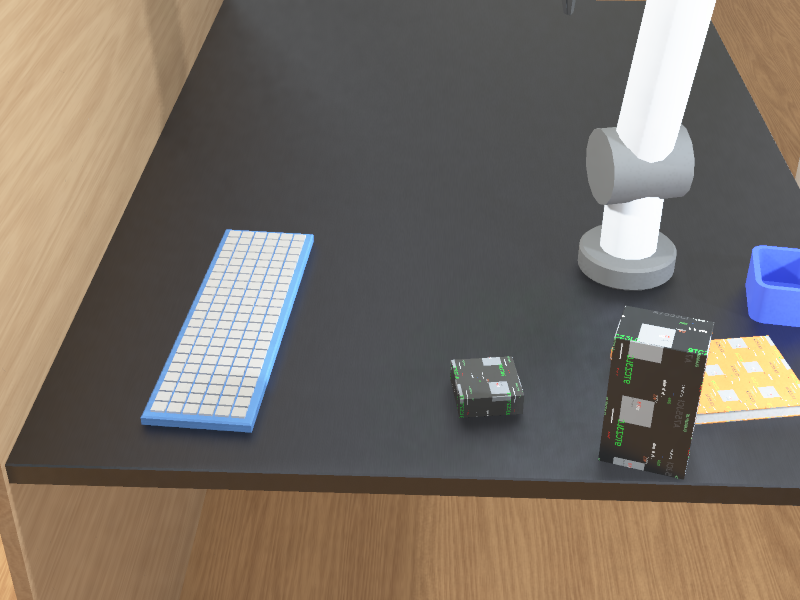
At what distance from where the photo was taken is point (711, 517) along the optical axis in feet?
8.018

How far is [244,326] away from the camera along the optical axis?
149.8 cm

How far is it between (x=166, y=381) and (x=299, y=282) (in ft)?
0.905

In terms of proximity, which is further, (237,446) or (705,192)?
(705,192)

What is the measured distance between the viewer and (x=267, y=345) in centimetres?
146.4

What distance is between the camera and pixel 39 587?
1430 millimetres

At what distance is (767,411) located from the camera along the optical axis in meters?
1.372

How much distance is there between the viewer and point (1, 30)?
1261mm

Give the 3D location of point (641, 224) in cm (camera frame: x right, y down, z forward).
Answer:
(32.5, -10.2, 157.4)

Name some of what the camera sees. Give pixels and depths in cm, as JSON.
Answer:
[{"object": "keyboard", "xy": [231, 334], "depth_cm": 148.3}]

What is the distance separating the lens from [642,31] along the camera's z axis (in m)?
1.413

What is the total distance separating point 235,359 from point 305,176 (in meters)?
0.519

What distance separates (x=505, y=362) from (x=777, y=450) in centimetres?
32.8

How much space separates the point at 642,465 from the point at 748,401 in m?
0.176

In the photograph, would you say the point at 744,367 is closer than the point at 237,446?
No

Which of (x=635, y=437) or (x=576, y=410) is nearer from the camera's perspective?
(x=635, y=437)

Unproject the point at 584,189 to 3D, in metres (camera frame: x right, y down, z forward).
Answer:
(0.292, -0.175, 1.847)

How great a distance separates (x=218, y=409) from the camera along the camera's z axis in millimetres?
1358
